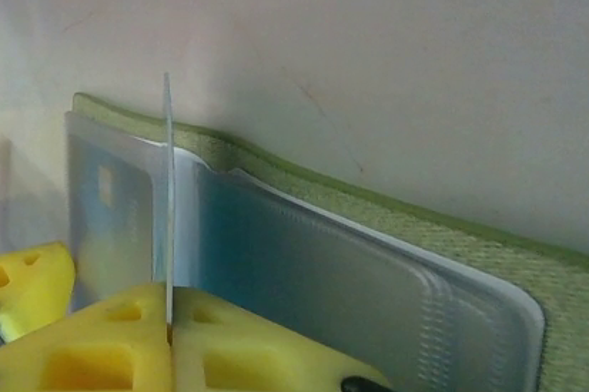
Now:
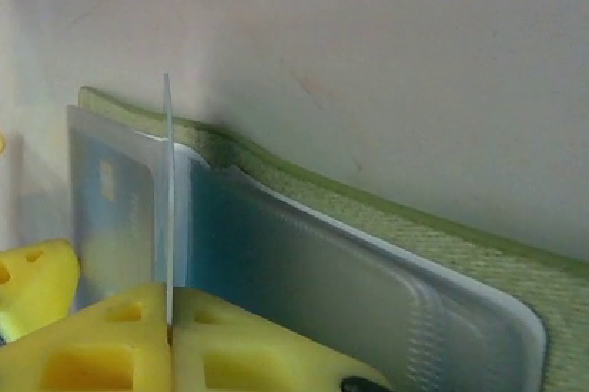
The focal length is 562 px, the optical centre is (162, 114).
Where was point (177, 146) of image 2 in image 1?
[177, 150]
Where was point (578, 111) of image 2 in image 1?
[571, 115]
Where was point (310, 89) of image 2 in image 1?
[315, 94]
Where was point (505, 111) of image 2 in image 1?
[504, 115]
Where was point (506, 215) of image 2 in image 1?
[506, 211]
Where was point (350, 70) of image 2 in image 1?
[354, 77]
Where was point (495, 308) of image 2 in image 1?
[496, 296]
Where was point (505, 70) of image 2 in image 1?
[504, 77]
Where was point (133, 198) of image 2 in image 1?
[132, 201]
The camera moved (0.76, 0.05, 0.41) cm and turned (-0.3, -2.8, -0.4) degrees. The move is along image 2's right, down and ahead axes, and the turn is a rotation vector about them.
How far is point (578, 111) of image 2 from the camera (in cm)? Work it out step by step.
Same point in image 1: (571, 115)
Lens distortion: too large to triangulate
Depth by eye ~ 6.4 cm
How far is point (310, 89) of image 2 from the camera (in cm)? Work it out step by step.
Same point in image 1: (315, 94)
Lens distortion: small
Without the rotation = (315, 94) rotated by (0.3, 2.8, 0.4) degrees = (345, 92)
Shift in x = 345 - 310 = 35 px
Pixels from centre = 345 - 162 = 183 px
Depth = (focal length * move right - pixels from centre * move ahead) / shift = (562 * 0.76 - 183 * 0.41) / 35 = (427.12 - 75.03) / 35 = 352.09 / 35 = 10.1 cm
